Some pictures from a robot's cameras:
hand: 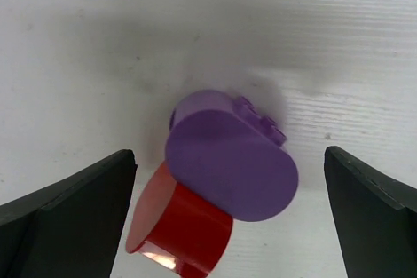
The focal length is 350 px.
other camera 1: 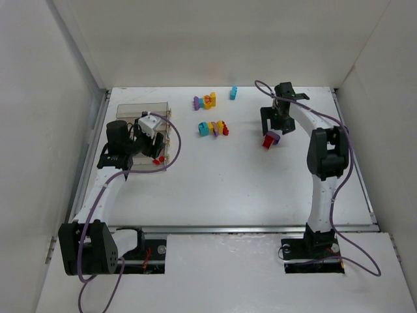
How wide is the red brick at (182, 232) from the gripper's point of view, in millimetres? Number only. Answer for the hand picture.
31
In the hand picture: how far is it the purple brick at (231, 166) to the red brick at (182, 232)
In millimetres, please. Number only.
33
